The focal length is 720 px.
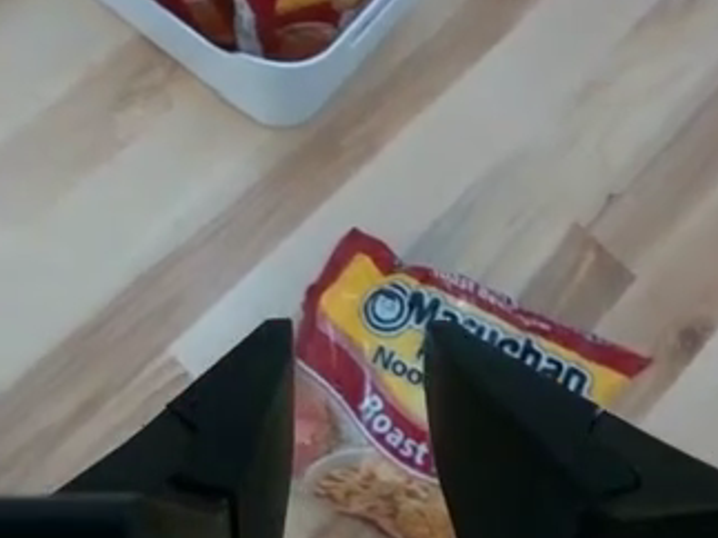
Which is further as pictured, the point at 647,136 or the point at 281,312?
the point at 647,136

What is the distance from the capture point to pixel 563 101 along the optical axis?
374mm

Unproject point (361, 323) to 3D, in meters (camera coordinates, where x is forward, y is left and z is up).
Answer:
(0.292, 0.000, -0.021)

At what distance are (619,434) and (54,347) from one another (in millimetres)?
290

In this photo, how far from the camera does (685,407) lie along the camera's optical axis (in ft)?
1.137

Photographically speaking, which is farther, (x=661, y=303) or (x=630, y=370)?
(x=661, y=303)

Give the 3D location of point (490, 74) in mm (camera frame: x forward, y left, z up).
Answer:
(372, -66, 100)

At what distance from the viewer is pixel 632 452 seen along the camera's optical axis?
0.069 meters

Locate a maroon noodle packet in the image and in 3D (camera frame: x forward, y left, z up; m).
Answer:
(394, 370), at (0.289, -0.013, -0.040)

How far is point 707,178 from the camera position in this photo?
0.374m

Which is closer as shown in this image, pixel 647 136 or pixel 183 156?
pixel 183 156

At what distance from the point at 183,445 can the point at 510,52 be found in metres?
0.348

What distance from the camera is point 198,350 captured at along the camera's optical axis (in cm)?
32.2

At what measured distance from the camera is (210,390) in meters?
0.080

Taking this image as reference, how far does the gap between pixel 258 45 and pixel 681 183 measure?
0.725 feet

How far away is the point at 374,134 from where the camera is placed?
35.6cm

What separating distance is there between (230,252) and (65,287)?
0.253ft

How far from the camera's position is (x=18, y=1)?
34.6cm
